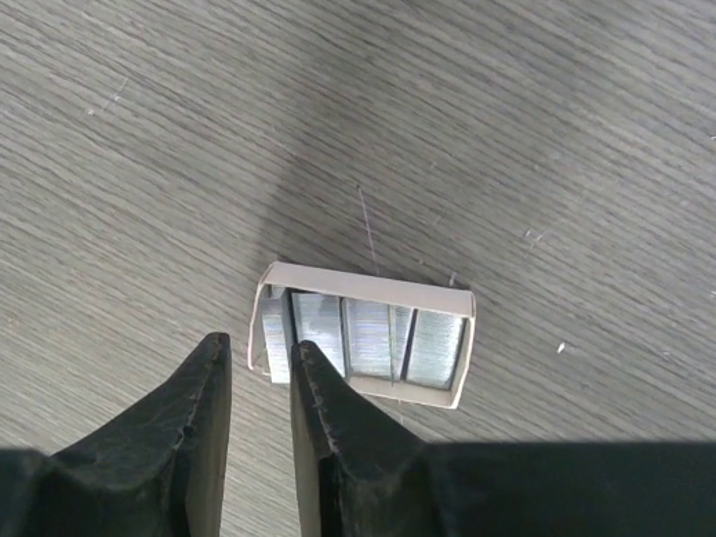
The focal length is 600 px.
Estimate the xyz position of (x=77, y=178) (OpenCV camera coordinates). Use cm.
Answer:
(-8.1, -2.6, 16.3)

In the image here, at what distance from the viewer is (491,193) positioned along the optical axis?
152 mm

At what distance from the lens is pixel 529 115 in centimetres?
14.4

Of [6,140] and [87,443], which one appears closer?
[87,443]

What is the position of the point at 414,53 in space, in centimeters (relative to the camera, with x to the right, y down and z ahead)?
(1.2, -4.9, 14.0)

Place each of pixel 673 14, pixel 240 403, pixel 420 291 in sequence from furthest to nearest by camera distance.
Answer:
1. pixel 240 403
2. pixel 420 291
3. pixel 673 14

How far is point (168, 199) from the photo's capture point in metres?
0.163

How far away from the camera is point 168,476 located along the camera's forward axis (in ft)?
0.205

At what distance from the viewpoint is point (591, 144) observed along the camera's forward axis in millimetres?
145

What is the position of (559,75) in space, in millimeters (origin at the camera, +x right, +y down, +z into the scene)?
(43, -42, 139)

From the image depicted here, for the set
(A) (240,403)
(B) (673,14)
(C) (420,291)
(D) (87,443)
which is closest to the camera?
(D) (87,443)

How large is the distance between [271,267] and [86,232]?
0.193 ft

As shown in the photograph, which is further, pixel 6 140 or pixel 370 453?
pixel 6 140

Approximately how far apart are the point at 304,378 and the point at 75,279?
0.345ft

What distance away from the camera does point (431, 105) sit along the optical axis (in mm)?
145

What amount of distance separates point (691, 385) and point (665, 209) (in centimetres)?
5.1

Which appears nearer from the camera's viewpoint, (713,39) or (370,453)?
(370,453)

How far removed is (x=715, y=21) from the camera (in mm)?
132

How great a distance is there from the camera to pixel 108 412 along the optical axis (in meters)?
0.202

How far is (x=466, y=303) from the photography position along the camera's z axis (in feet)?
0.519

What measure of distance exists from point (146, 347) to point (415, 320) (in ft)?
0.289

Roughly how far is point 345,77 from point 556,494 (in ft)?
0.409

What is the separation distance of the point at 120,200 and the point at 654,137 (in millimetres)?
135
